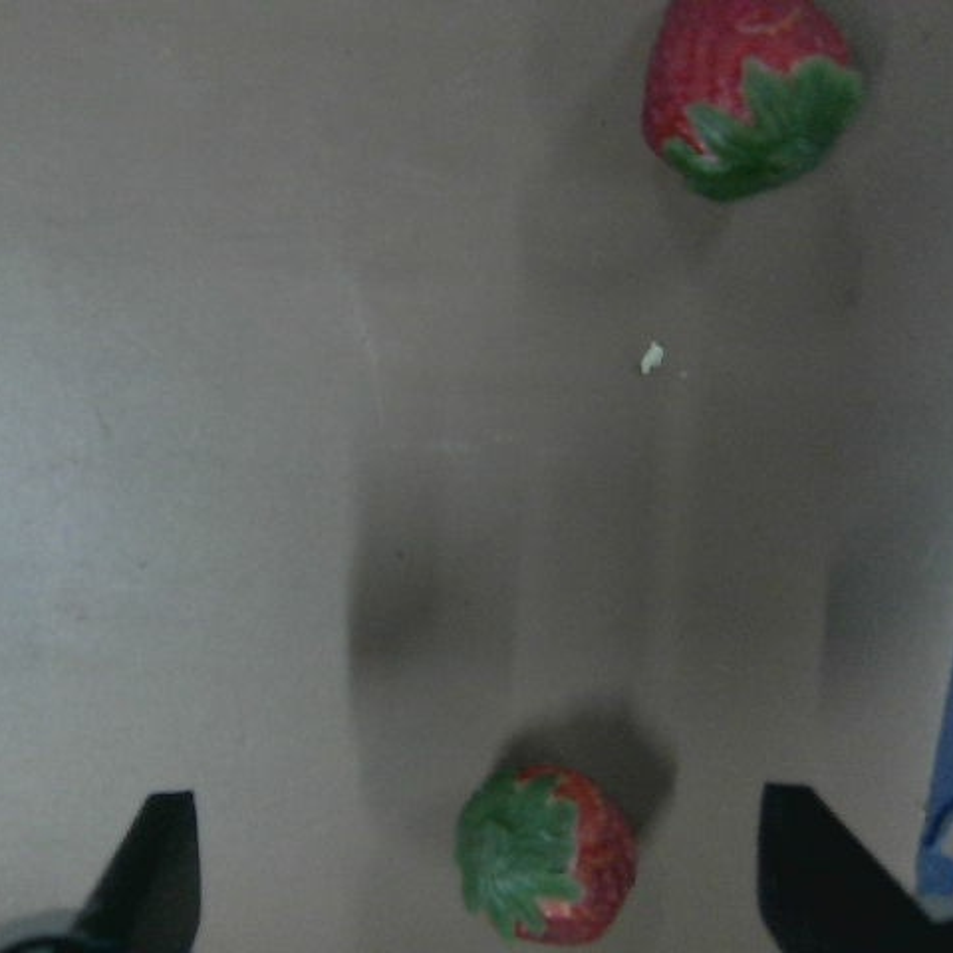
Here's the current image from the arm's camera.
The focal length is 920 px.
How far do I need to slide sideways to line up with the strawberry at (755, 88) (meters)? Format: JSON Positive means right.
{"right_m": 0.039}
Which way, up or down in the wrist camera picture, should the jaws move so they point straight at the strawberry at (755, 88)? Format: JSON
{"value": "up"}
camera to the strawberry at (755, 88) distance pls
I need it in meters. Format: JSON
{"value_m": 0.133}
